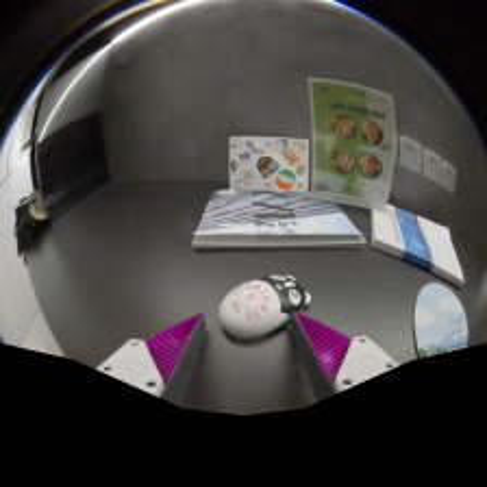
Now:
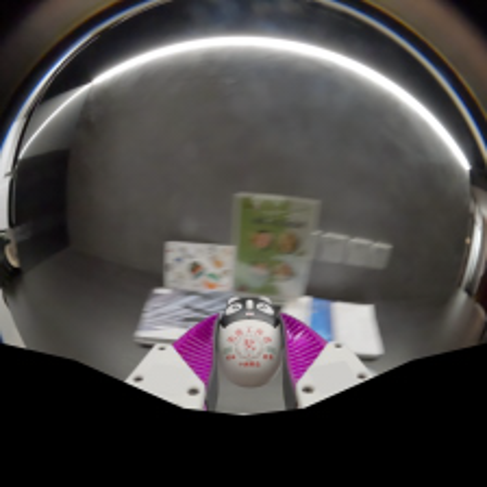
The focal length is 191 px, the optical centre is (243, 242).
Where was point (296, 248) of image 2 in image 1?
[381, 140]
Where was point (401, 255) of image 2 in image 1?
[464, 185]
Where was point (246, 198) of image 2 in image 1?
[320, 83]
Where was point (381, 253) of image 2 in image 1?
[450, 175]
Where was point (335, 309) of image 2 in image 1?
[420, 223]
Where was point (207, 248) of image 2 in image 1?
[278, 142]
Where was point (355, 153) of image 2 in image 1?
[410, 71]
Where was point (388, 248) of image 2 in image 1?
[454, 173]
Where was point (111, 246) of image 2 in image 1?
[162, 163]
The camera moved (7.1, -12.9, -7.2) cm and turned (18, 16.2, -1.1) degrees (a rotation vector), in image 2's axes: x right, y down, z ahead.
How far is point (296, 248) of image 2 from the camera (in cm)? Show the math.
Match in image 1: (381, 140)
Lens distortion: too large to triangulate
Depth by eye ≈ 50.2 cm
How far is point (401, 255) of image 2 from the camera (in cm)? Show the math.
Match in image 1: (464, 185)
Lens distortion: too large to triangulate
Depth by eye ≈ 55.2 cm
